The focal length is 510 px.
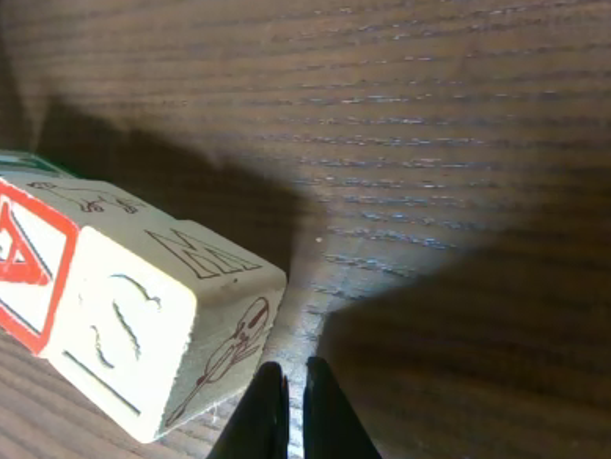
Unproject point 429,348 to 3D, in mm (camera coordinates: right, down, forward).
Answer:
(23, 22, 95)

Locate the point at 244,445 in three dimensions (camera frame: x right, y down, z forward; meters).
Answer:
(-0.008, 0.027, 0.064)

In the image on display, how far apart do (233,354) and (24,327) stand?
4.0cm

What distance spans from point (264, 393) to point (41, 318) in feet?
0.152

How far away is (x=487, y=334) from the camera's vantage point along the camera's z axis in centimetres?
9.0

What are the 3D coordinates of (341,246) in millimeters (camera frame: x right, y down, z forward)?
(7, 3, 102)

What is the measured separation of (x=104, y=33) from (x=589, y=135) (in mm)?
115

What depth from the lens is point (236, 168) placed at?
4.42 inches

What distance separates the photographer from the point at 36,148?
0.143 m

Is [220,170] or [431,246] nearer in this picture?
[431,246]

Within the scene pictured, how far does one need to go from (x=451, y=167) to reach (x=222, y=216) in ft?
0.166

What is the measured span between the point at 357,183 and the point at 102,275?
0.165 ft

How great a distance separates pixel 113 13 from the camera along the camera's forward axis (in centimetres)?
12.8

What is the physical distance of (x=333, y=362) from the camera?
0.103 m

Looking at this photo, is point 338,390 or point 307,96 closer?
point 338,390

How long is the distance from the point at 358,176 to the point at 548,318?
0.135 feet

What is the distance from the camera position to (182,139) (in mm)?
119

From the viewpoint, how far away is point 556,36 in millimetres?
84

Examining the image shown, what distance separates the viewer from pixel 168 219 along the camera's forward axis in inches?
4.44

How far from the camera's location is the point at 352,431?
6.8cm
